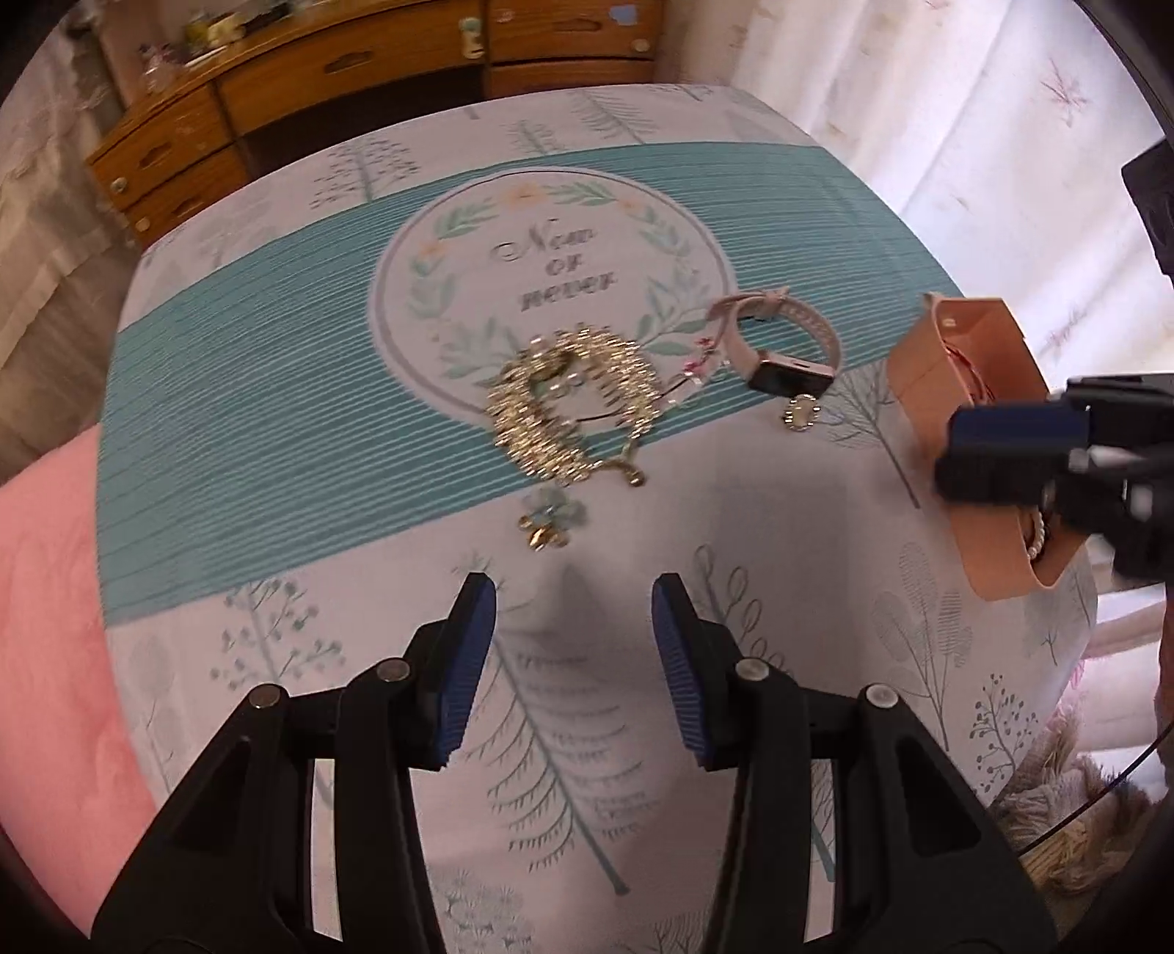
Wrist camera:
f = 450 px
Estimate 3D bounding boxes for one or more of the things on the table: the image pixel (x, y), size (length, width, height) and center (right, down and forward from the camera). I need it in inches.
1. pink smartwatch: [803, 382]; [2.9, 2.6, 0.9]; [3.6, -2.6, 8.1] in

